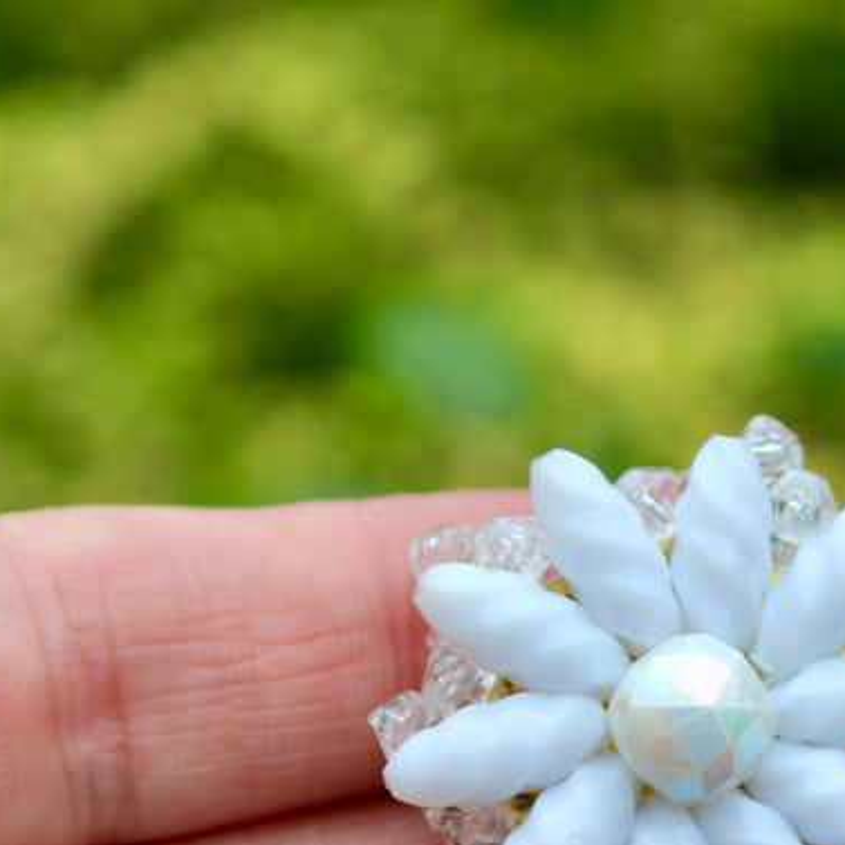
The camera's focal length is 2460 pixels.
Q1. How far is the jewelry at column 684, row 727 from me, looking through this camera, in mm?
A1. 128 mm.

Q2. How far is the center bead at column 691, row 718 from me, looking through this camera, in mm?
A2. 128 mm.

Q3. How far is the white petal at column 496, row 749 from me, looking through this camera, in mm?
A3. 129 mm.

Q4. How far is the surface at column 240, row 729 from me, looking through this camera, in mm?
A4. 141 mm.

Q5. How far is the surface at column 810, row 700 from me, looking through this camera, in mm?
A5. 133 mm.

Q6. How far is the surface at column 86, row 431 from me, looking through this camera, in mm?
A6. 182 mm.

